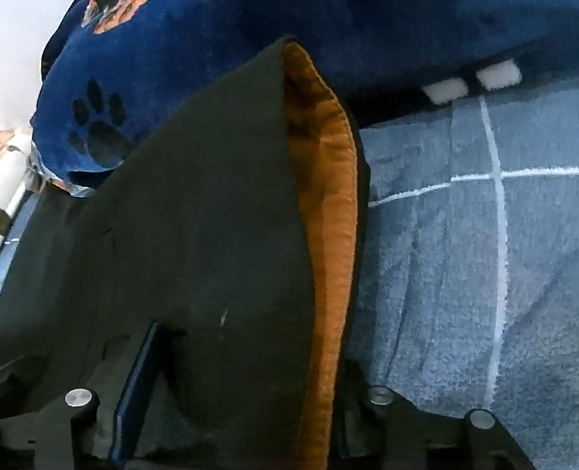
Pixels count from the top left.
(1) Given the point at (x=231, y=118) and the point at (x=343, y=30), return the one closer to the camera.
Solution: point at (x=231, y=118)
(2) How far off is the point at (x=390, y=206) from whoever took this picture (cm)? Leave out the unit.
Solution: 13.7
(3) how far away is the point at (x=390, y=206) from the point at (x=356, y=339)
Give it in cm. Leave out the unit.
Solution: 5.3
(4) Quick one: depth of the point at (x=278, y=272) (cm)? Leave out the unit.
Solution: 8.5
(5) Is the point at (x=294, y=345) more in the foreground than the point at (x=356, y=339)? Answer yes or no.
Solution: Yes.
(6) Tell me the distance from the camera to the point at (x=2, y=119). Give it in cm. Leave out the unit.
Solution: 53.0
